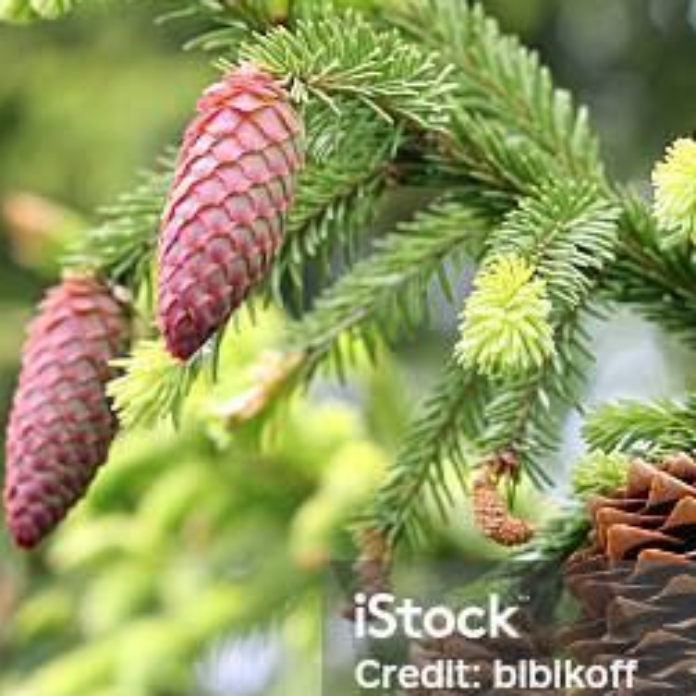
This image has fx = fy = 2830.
the pink pine cone at (x=225, y=206) width, estimated ... 0.025 metres
width of the new growth bud at (x=506, y=320) in scene ... 0.019 metres
the pink pine cone at (x=225, y=206) longest visible dimension ... 0.063 metres
the new growth bud at (x=506, y=320) depth value ... 0.604 metres
